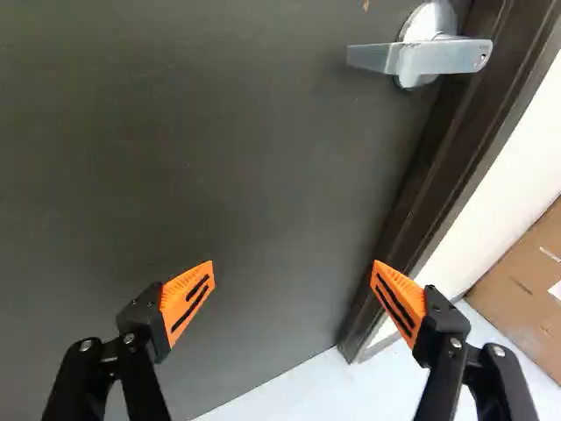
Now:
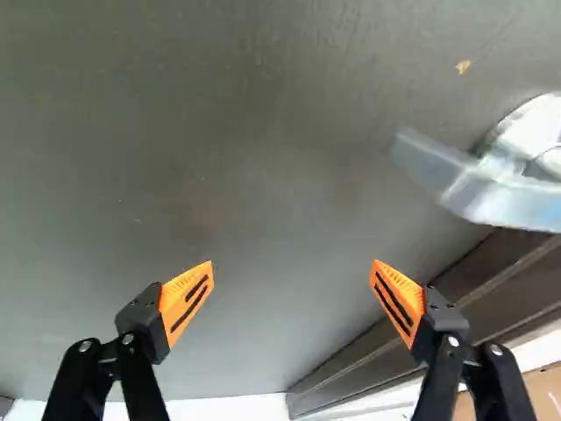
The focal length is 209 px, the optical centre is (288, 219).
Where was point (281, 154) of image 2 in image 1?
[283, 94]
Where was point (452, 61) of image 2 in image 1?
[358, 3]
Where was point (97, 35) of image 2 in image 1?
[169, 45]
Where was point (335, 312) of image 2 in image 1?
[350, 228]
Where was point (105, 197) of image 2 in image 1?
[179, 165]
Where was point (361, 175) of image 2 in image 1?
[334, 95]
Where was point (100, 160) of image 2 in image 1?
[175, 134]
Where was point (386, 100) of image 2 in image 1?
[332, 38]
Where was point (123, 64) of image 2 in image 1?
[185, 60]
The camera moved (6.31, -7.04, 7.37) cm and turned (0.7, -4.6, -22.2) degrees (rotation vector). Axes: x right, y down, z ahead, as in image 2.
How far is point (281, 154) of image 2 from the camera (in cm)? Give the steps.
Same point in image 1: (283, 94)
Lens distortion: small
Without the rotation = (283, 94) rotated by (-0.7, 4.6, 22.2) degrees = (347, 107)
Disparity in x = 347 − 281 = 66 px
Pixels from centre = 347 − 288 = 59 px
Depth = (focal length × move right − pixels from centre × move ahead) ÷ disparity = (209 × 6.31 − 59 × 7.37) ÷ 66 = (1318.79 − 434.83) ÷ 66 = 883.96 ÷ 66 = 13.4 cm
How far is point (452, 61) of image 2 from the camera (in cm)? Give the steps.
Same point in image 1: (358, 3)
Lens distortion: small
Without the rotation = (358, 3) rotated by (-0.7, 4.6, 22.2) degrees = (456, 45)
Disparity in y = 45 − 61 = -16 px
Pixels from centre = 45 − 219 = -174 px
Depth = (focal length × move down − pixels from centre × move ahead) ÷ disparity = (209 × (-7.04) − (-174) × 7.37) ÷ (-16) = (-1471.36 − (-1282.38)) ÷ (-16) = -188.98 ÷ (-16) = 11.8 cm
